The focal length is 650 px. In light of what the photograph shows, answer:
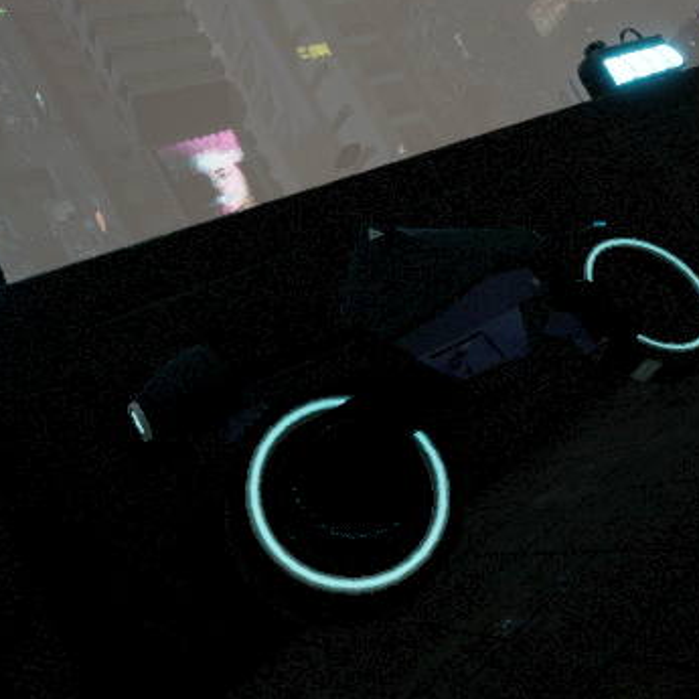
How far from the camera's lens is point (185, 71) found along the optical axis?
6120 cm

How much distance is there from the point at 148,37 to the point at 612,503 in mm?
67708

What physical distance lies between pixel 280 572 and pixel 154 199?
64.8 metres

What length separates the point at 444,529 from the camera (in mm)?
2483

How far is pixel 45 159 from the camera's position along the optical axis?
5889cm

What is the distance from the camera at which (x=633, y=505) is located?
2.19m

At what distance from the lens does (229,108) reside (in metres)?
63.8

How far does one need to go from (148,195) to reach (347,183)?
6312cm

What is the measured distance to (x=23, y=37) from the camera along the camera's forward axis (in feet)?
206

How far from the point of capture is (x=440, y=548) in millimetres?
2470

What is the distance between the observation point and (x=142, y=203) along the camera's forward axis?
62.4m

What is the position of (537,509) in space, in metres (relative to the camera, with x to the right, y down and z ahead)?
(0.83, 0.69, 2.75)

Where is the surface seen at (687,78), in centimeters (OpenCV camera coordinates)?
(325, -259, 569)

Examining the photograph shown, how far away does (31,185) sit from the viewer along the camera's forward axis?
59486 mm

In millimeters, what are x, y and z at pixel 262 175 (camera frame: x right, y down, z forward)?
(-8024, -17010, 64182)

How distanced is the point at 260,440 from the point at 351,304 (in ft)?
2.80

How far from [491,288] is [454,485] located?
3.55 ft
